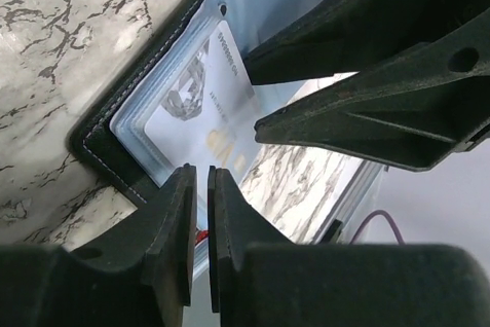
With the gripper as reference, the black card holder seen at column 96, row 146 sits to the left.
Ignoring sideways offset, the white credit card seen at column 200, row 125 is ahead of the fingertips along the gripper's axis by 24 millimeters.
